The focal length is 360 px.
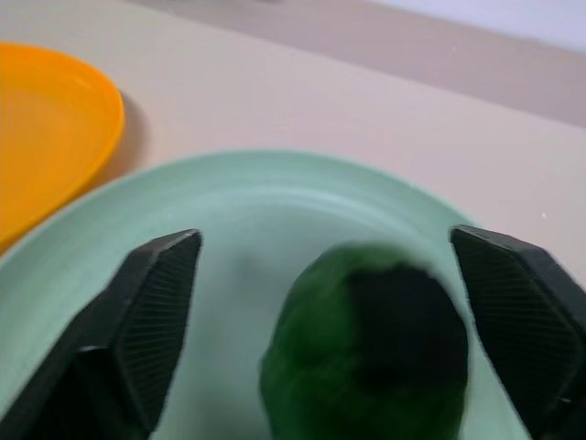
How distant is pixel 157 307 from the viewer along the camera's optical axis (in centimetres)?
7.1

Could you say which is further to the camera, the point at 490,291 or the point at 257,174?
the point at 257,174

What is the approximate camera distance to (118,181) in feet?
0.49

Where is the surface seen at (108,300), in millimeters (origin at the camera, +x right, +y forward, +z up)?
(-32, 63, -14)

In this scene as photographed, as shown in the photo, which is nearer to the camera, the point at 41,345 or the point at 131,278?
the point at 131,278

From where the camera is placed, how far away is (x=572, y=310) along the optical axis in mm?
60

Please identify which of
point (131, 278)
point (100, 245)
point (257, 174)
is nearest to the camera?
point (131, 278)

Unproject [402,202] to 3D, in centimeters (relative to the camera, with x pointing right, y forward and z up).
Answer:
(5.1, 16.7, 0.8)

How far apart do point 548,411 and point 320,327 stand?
44 millimetres

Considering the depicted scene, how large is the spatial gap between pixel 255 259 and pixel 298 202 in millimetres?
39

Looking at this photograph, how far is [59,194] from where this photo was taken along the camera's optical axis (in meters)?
0.16

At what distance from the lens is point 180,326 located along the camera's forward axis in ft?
0.27

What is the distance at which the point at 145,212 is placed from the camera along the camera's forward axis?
151mm

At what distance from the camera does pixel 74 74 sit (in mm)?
216

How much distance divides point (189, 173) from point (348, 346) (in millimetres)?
115

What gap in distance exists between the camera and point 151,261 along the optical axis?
0.07 meters

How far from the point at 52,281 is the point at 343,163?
0.13m

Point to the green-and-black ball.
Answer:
(366, 352)
